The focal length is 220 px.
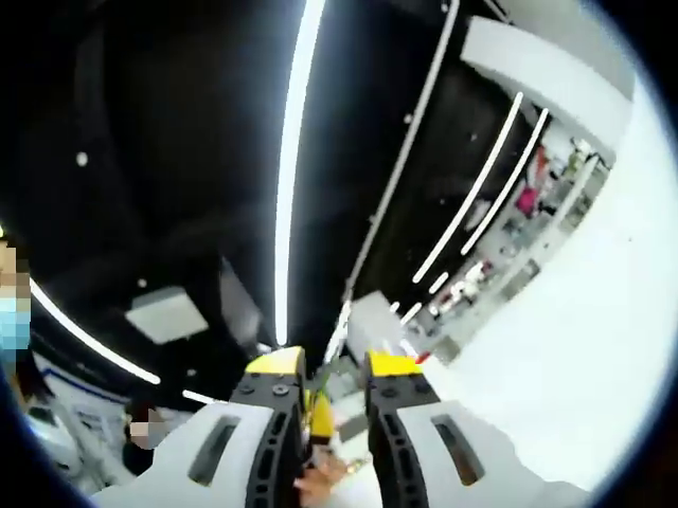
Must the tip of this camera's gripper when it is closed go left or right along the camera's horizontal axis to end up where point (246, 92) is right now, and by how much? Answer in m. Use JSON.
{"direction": "left", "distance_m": 0.764}

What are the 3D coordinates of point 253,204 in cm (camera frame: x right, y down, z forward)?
(-84.7, -50.1, 217.0)

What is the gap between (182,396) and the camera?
8.588 ft

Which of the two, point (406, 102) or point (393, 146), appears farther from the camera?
point (393, 146)

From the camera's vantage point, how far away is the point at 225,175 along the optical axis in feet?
6.02

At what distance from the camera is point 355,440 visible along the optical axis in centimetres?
45.4

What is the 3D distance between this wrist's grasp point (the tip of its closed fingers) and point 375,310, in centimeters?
438.8

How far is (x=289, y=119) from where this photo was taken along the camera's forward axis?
57.88 inches

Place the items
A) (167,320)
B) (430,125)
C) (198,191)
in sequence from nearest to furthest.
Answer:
(198,191), (167,320), (430,125)

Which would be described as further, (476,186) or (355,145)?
(476,186)

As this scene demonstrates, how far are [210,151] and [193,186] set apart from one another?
0.37 metres

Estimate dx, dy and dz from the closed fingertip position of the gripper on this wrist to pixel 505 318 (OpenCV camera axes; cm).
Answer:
(57.1, 16.7, 46.2)

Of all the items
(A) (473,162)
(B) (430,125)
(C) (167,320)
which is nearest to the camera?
(C) (167,320)

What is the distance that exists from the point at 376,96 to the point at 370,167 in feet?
2.98

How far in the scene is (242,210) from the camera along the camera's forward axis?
7.046ft

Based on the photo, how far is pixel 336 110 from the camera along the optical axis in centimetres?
197.0

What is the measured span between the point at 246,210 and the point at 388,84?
208.2 centimetres

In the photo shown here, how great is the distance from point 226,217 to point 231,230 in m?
0.17

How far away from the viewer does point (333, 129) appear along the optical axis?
2.11 m

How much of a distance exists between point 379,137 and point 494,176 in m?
3.09

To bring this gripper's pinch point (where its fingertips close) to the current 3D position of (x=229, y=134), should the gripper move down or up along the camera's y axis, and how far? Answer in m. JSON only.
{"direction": "up", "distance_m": 1.091}

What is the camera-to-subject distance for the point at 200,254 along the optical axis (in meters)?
2.19

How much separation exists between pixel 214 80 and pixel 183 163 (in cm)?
77.8

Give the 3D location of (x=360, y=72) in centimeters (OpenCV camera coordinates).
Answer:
(24.8, -184.3, 173.4)

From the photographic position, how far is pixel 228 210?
206.2 cm

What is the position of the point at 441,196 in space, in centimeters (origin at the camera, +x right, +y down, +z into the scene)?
(186.4, -101.9, 361.1)

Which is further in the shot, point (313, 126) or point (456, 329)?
point (456, 329)
